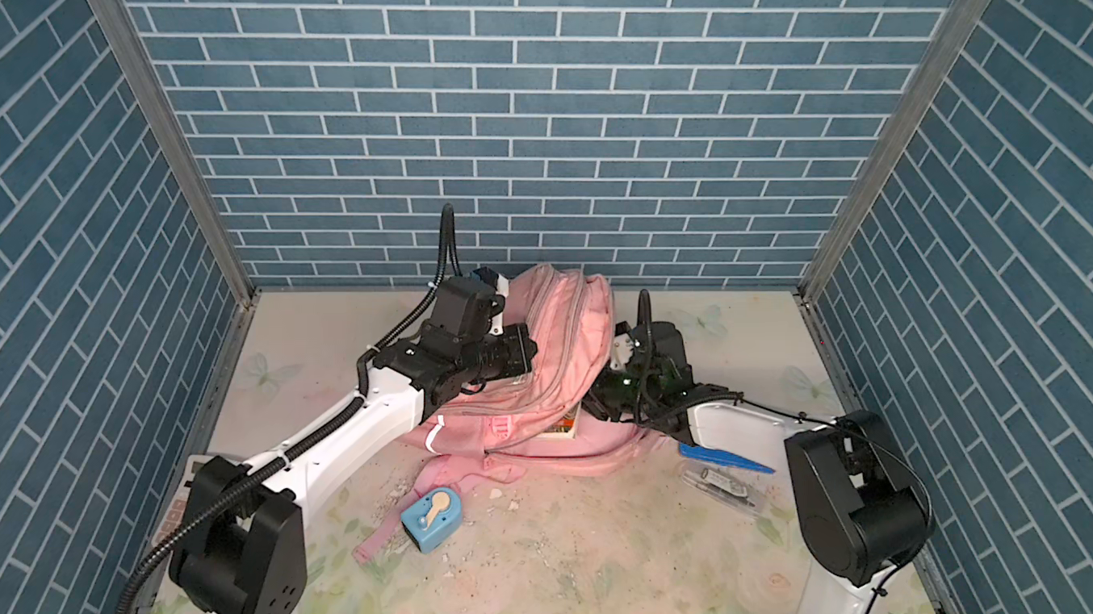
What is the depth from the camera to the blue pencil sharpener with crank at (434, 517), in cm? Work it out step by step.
True span ≈ 8.8 cm
Edges: (408, 536), (459, 498)
Span in pixels = √((459 - 408)² + (536 - 498)²) = 64 px
Focal length ≈ 590 px
Distance from the camera = focal length × true span / span in pixels = 590 × 8.8 / 64 = 81.1 cm
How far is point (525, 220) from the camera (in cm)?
113.6
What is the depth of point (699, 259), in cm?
121.8
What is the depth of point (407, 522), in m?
0.850
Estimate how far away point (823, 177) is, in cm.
106.9
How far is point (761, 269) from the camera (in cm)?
124.7
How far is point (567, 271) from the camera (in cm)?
94.0
